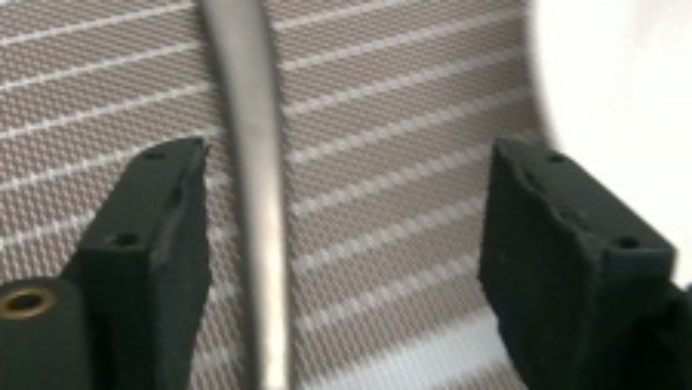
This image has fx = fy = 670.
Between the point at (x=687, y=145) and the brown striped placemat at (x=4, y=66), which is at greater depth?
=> point at (x=687, y=145)
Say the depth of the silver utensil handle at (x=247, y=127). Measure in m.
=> 0.162
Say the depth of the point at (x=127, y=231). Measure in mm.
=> 79
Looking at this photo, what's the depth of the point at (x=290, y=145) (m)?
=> 0.164
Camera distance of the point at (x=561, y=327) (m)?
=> 0.086
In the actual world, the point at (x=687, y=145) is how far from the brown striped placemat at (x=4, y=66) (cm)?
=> 17.6
